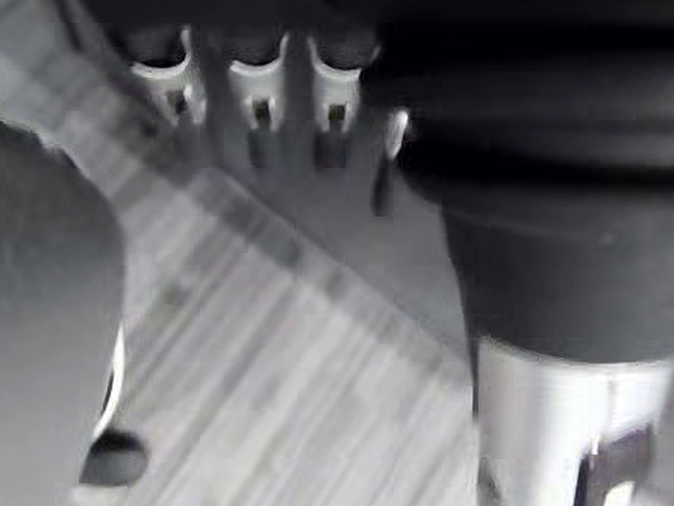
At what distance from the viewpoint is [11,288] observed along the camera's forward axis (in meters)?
0.103

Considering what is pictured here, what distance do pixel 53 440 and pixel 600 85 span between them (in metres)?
0.130

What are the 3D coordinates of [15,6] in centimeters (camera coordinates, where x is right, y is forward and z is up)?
(-39.6, 54.6, 30.3)

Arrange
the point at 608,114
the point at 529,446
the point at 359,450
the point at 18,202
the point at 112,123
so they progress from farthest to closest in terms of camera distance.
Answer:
the point at 359,450, the point at 112,123, the point at 18,202, the point at 529,446, the point at 608,114

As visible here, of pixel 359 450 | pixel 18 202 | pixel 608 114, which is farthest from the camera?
pixel 359 450

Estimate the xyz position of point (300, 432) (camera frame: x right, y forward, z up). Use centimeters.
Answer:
(-5.8, 71.6, -28.2)

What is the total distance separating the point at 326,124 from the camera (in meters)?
0.150

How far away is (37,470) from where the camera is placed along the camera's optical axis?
10.5 cm

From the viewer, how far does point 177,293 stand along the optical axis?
0.637 metres

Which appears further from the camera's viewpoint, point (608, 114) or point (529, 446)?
point (529, 446)

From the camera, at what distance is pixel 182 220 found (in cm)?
63.3

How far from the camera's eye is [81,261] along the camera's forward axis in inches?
4.97

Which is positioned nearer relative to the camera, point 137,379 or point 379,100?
point 379,100

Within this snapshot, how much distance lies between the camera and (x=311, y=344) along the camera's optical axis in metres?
0.715

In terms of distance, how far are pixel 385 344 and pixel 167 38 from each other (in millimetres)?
684

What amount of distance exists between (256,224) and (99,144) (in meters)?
0.235

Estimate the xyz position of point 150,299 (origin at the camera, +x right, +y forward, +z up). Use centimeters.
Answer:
(-25.9, 62.3, -6.5)

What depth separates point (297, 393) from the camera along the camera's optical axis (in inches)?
28.00

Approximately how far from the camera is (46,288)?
11.2cm

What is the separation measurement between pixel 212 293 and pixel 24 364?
56.4 cm

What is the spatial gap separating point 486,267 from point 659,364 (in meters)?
0.032

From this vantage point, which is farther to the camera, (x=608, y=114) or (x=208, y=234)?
(x=208, y=234)

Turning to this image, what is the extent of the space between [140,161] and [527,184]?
0.636 m
